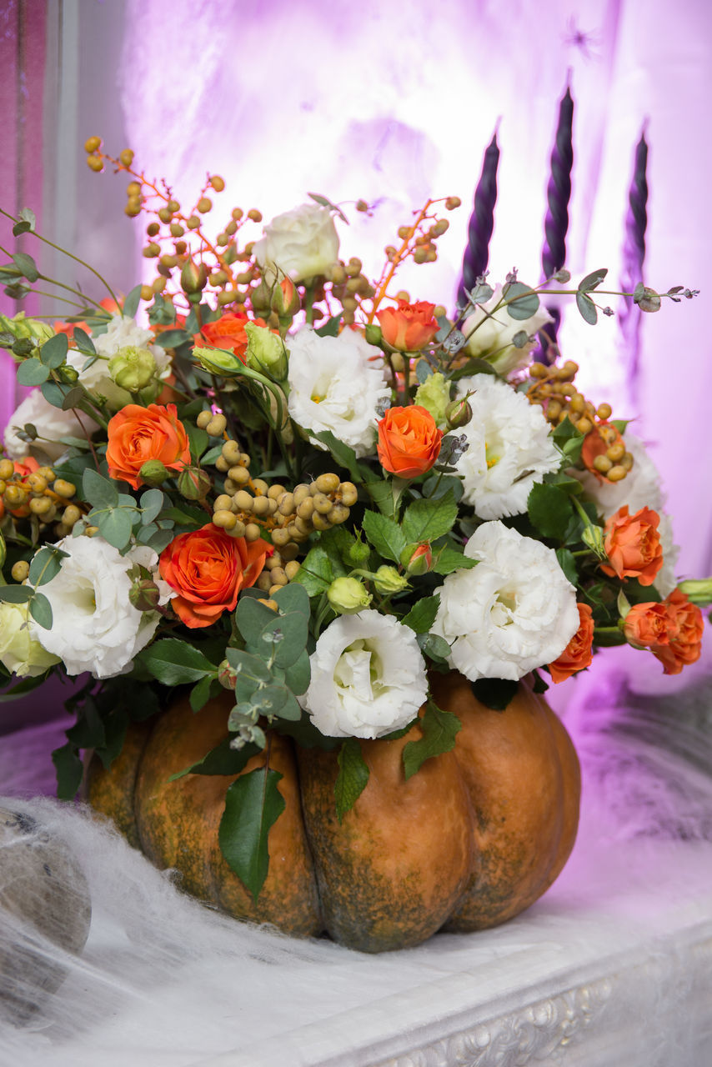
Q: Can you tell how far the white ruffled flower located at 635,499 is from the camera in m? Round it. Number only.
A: 0.83
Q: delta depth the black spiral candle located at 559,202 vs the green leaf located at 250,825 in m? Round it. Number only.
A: 0.32
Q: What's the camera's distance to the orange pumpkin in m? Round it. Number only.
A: 0.71
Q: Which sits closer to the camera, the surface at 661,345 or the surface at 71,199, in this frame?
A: surface at 71,199
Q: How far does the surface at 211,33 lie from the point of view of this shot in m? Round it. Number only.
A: 0.94
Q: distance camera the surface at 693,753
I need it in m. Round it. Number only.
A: 0.96
